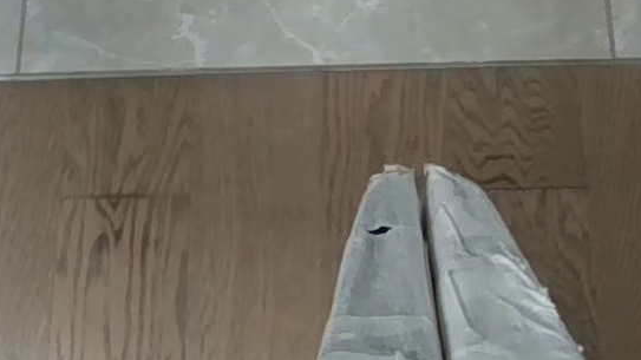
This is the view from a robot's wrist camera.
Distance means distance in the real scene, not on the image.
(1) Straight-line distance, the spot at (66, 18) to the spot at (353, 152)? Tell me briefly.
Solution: approx 336 mm
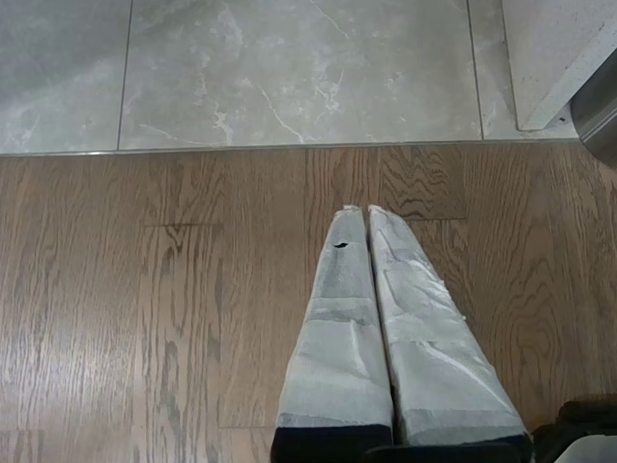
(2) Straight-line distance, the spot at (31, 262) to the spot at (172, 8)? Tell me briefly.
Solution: approx 510 mm
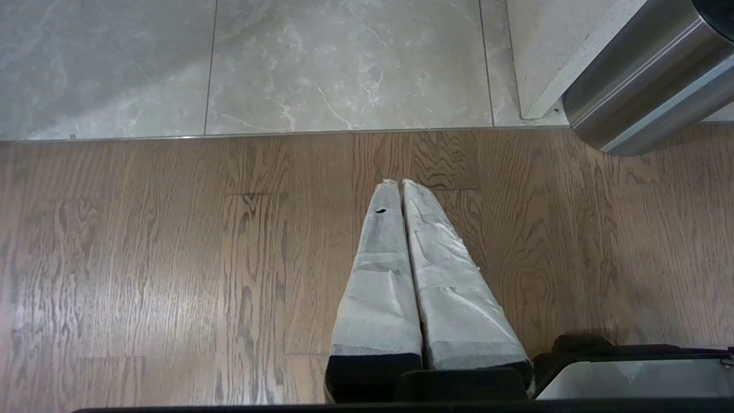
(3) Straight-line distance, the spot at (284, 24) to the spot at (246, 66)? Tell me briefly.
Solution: approx 135 mm
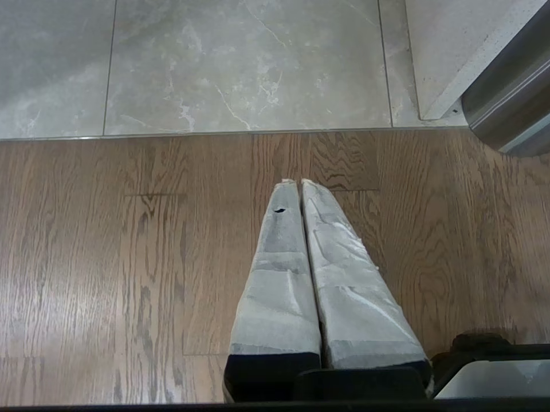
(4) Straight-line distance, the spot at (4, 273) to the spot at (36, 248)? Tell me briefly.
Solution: approx 76 mm
